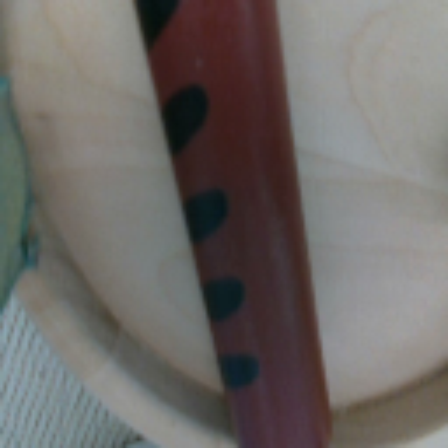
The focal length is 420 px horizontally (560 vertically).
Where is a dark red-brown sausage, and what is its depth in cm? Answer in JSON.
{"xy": [218, 64], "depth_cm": 5.2}
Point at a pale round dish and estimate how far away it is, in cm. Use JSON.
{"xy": [113, 288], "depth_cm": 8.2}
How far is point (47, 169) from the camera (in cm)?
7.5
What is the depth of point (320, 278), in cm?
7.6
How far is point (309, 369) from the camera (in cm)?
6.8
